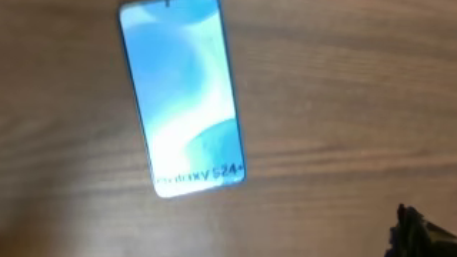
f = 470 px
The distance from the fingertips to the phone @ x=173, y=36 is ten inches.
